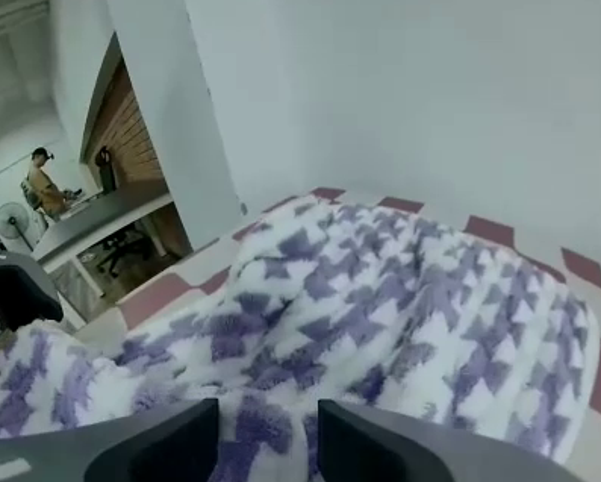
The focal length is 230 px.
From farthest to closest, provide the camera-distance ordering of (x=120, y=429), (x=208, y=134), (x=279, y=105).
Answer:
(x=279, y=105) → (x=208, y=134) → (x=120, y=429)

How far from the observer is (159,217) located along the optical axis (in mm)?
1694

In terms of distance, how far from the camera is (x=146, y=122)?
0.586m

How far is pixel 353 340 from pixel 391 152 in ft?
1.214

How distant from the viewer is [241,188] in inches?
17.72

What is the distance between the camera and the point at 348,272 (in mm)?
209

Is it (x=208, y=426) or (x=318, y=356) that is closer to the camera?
(x=208, y=426)

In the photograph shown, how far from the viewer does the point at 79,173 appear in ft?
9.223

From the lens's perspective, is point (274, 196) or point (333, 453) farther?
point (274, 196)

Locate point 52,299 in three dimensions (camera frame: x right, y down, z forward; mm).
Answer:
(-209, 39, 122)

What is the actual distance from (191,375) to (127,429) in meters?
0.081

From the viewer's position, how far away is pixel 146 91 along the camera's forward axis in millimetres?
500

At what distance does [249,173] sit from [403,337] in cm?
40.5

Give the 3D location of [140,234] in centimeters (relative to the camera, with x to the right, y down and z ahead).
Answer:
(-179.3, -14.4, 222.7)

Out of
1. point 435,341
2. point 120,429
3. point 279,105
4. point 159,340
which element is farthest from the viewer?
point 279,105

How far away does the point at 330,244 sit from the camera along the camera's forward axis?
0.232m

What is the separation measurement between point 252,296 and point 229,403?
7.8cm

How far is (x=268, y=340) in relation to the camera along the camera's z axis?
14.6 cm

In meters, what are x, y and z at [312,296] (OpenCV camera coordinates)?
(0.010, 0.044, 0.180)

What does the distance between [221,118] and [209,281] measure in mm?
304

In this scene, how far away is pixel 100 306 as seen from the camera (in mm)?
1482

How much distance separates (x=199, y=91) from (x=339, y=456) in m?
0.514

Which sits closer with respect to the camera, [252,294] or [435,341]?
[435,341]
